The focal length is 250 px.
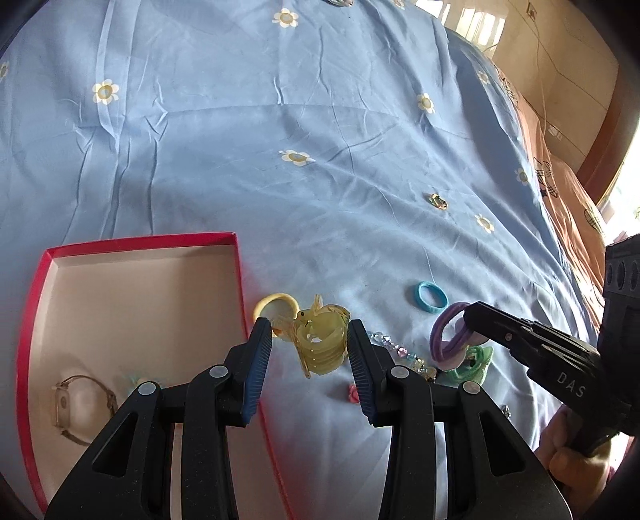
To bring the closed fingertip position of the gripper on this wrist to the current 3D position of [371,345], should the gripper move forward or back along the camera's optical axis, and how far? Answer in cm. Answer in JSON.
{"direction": "back", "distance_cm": 3.6}

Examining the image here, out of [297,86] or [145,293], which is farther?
[297,86]

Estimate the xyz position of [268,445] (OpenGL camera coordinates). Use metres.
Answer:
(-0.024, -0.111, -0.119)

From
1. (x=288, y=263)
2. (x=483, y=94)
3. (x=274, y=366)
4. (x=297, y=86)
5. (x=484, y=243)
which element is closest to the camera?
(x=274, y=366)

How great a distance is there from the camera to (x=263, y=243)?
23.3 cm

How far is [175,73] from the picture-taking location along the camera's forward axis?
10.03 inches

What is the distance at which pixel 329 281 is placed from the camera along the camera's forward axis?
0.731 feet

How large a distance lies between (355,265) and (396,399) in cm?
17.4

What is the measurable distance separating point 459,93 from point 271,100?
494 millimetres

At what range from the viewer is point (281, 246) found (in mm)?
236

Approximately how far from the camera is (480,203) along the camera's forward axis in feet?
1.324

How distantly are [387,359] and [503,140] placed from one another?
670 millimetres

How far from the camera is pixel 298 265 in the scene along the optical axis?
8.99 inches

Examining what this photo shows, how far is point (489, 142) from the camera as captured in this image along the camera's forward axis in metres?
0.443

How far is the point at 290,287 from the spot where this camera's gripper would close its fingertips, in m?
0.086

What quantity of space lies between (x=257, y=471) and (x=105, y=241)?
8.63 inches

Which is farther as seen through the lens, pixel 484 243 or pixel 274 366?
pixel 484 243

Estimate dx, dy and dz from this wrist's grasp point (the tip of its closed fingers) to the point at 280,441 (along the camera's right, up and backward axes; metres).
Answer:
(-0.019, -0.085, -0.004)

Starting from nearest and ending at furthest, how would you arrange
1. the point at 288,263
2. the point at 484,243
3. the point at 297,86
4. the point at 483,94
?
the point at 288,263
the point at 484,243
the point at 297,86
the point at 483,94

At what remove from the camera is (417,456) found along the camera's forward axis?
0.042 metres

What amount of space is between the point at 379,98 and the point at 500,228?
33.5 centimetres

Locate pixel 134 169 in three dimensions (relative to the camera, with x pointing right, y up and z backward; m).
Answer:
(-0.240, 0.128, -0.260)

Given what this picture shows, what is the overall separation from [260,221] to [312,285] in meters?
0.082

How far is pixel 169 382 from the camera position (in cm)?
14.0

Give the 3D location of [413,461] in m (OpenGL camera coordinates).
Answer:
(0.025, -0.048, -0.041)

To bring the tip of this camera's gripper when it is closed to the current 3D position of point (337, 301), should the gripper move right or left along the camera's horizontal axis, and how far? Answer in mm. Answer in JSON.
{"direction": "right", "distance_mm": 25}

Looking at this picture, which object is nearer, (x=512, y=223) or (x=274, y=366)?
(x=274, y=366)
